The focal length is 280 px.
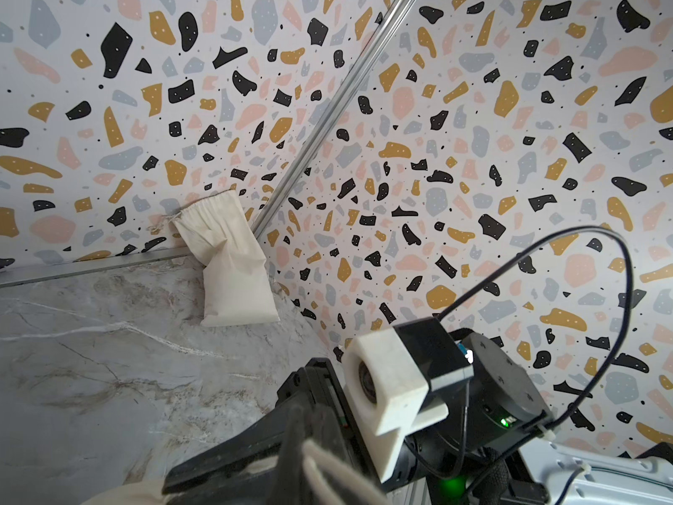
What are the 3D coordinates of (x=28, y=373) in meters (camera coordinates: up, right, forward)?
(-0.146, -0.399, 0.329)

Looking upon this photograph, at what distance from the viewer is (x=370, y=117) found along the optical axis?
28.11 inches

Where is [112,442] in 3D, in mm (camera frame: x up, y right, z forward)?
(-235, -297, 342)

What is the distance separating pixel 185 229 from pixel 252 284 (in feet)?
0.590

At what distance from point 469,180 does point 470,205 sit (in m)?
0.051

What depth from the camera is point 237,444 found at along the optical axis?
0.138 meters

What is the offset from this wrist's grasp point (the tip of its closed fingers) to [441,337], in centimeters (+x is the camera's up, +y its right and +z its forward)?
(1.9, 5.3, 3.3)

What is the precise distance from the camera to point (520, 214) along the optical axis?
0.637 meters

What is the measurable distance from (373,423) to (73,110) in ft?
1.523

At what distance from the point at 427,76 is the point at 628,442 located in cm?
83.8

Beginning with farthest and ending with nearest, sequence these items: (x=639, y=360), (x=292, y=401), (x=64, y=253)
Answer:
(x=639, y=360) → (x=64, y=253) → (x=292, y=401)

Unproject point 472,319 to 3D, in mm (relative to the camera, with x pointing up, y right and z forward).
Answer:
(-151, 323, 699)

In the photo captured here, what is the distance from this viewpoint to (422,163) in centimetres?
68.9

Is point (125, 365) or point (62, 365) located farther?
point (125, 365)

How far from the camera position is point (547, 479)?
0.226 metres

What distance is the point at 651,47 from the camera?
0.539 m

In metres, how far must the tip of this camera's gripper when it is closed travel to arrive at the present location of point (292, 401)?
0.078

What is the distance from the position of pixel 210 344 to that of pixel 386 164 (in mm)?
555

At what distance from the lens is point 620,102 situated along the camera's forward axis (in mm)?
561

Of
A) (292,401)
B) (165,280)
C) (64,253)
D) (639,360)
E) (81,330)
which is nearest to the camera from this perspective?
(292,401)

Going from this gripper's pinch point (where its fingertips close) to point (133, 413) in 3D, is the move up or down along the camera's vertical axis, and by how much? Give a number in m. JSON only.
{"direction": "down", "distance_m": 0.163}

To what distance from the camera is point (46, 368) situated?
1.126 feet

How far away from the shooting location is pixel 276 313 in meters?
0.642

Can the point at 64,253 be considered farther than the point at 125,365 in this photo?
Yes

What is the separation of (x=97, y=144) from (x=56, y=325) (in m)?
0.254

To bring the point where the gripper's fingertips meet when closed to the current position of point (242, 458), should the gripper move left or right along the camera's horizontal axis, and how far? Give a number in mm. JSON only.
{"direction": "left", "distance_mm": 39}
